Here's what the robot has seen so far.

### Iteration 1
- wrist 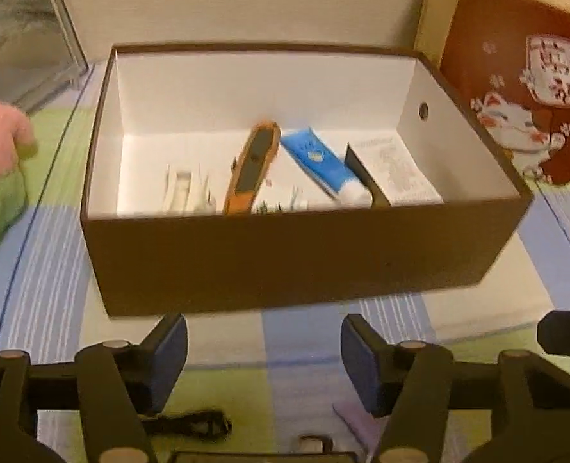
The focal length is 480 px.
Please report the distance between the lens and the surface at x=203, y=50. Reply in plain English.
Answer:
Along the camera's viewing axis, the surface at x=203, y=50 is 18.0 inches out.
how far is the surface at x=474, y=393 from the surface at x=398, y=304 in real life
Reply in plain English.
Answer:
The straight-line distance between the surface at x=398, y=304 and the surface at x=474, y=393 is 12.8 inches.
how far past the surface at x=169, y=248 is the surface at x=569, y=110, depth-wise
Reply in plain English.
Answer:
Behind the surface at x=169, y=248, at a greater camera distance, sits the surface at x=569, y=110, by 6.9 inches.

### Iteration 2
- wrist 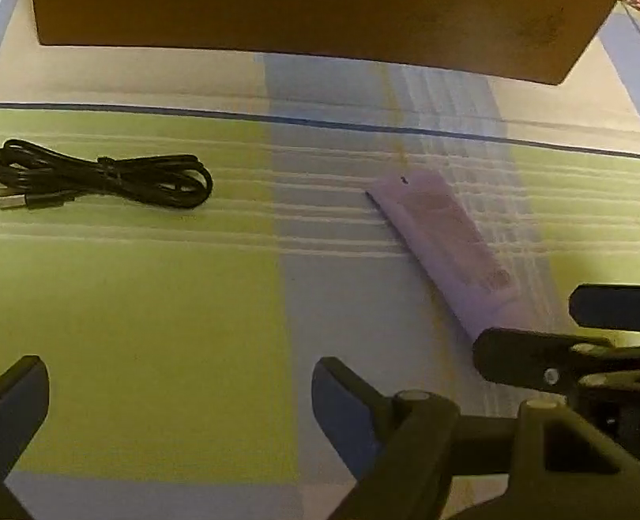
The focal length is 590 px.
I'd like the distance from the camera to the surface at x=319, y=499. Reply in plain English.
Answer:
In this image, the depth of the surface at x=319, y=499 is roughly 8.3 inches.
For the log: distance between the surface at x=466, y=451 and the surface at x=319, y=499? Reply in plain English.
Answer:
The surface at x=466, y=451 and the surface at x=319, y=499 are 5.2 inches apart.
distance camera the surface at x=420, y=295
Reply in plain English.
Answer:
Relative to the camera, the surface at x=420, y=295 sits at a depth of 10.5 inches.

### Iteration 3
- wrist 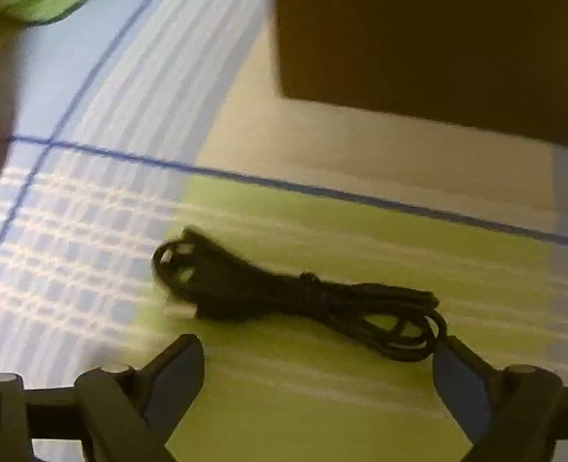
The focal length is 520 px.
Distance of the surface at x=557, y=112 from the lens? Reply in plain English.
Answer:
The estimated depth of the surface at x=557, y=112 from the camera is 7.4 inches.
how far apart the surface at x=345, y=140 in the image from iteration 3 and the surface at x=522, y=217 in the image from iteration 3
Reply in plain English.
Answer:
The 3D distance between the surface at x=345, y=140 in the image from iteration 3 and the surface at x=522, y=217 in the image from iteration 3 comes to 3.1 inches.

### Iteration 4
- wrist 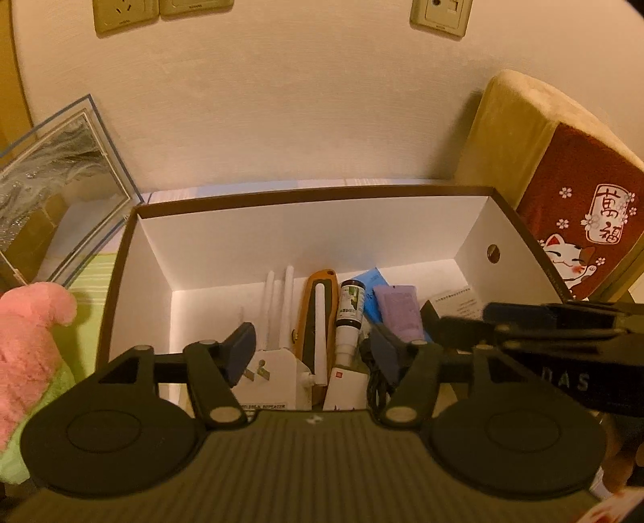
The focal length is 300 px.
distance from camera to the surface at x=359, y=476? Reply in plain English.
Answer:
Seen from the camera, the surface at x=359, y=476 lies at a depth of 1.7 inches.
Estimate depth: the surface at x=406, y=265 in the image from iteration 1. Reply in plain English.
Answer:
Looking through the camera, the surface at x=406, y=265 in the image from iteration 1 is about 14.9 inches away.
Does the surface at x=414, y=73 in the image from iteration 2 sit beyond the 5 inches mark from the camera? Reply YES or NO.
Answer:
YES
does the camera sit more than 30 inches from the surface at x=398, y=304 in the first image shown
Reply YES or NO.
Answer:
NO
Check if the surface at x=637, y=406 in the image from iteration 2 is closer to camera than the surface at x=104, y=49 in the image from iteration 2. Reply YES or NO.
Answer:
YES
